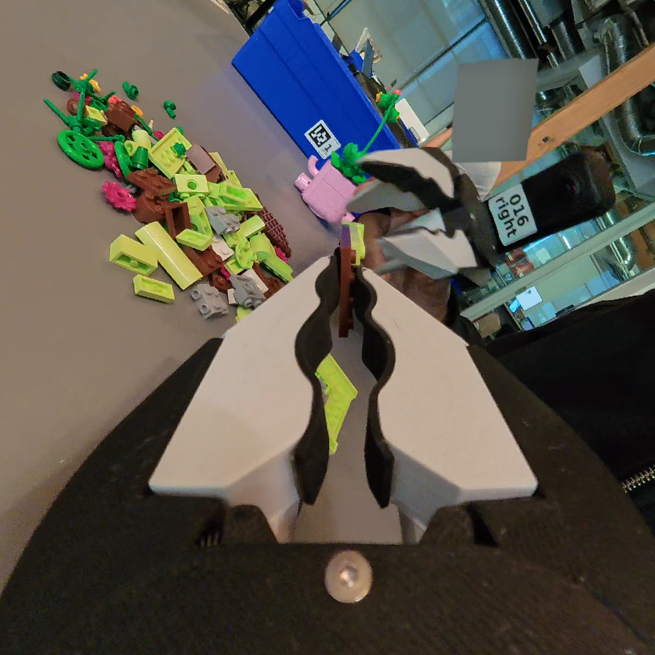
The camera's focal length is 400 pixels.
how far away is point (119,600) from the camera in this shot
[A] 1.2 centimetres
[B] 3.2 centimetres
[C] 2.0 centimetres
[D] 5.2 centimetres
[D] 5.2 centimetres
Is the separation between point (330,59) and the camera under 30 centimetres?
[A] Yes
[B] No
[B] No
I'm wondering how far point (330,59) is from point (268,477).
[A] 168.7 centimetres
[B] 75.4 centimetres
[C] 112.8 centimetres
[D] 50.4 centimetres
[D] 50.4 centimetres
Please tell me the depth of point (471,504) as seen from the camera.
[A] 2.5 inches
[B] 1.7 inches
[A] 2.5 inches
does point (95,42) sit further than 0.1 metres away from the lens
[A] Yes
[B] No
[A] Yes
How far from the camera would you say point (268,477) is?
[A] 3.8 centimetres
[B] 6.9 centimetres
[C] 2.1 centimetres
[B] 6.9 centimetres
